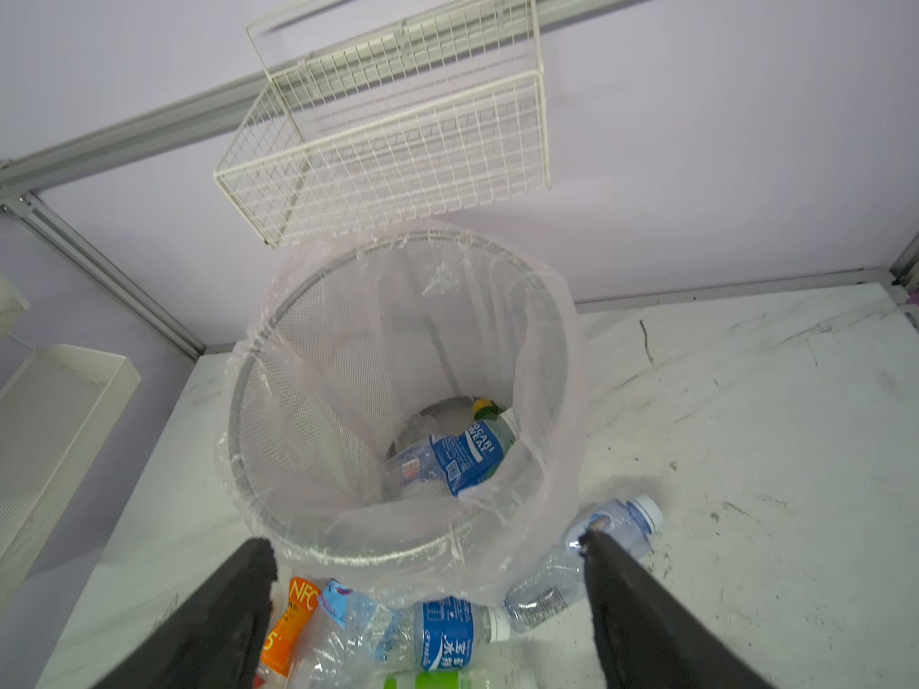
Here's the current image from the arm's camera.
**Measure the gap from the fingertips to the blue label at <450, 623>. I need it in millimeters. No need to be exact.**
roughly 339 mm

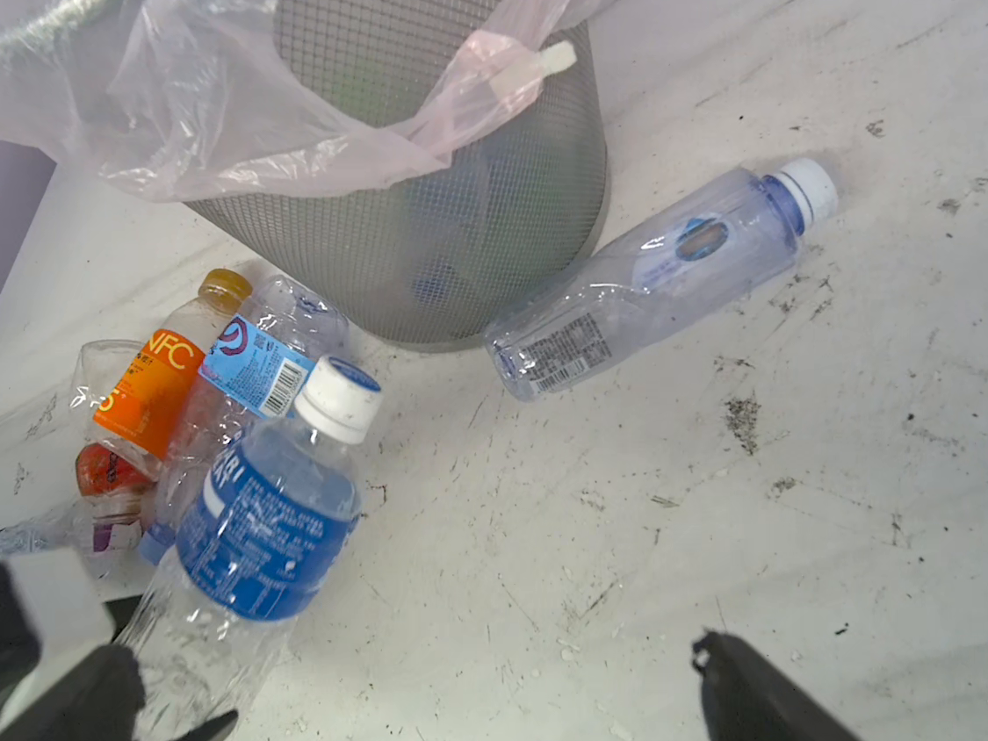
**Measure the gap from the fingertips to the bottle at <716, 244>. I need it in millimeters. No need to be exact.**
roughly 265 mm

